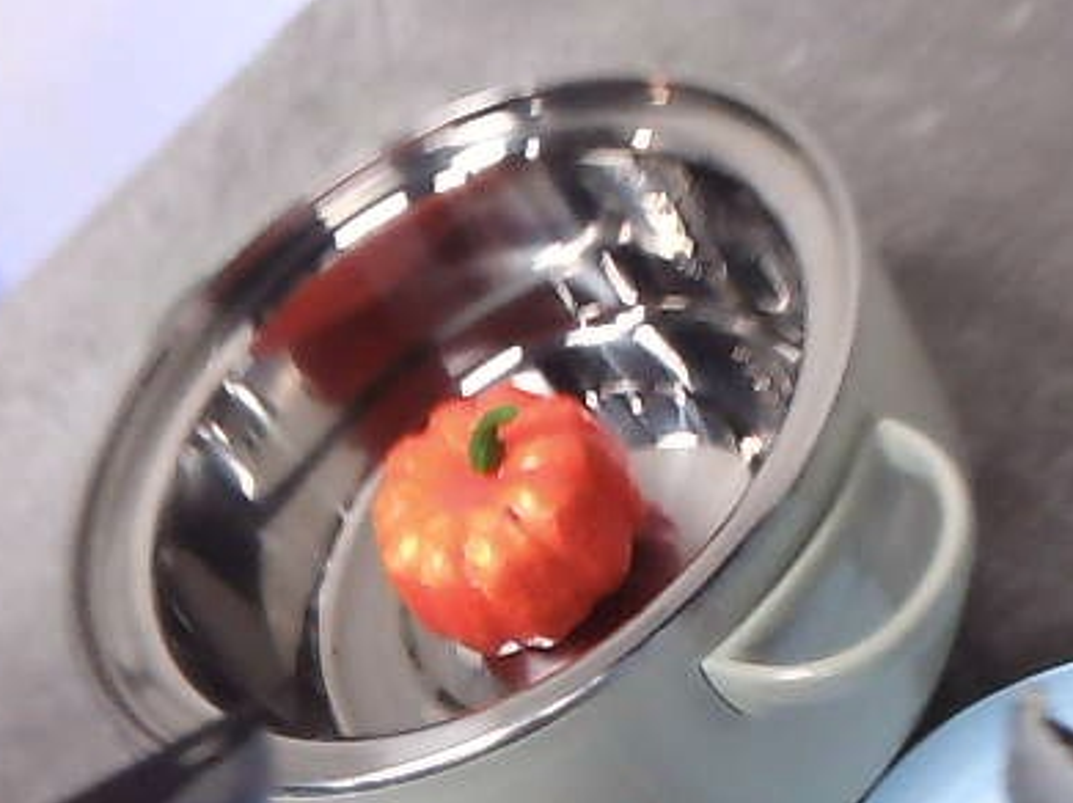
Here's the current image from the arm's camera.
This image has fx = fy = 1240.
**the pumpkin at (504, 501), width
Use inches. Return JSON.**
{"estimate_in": 2.9}

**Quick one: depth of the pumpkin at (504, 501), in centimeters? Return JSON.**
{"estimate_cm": 33.9}

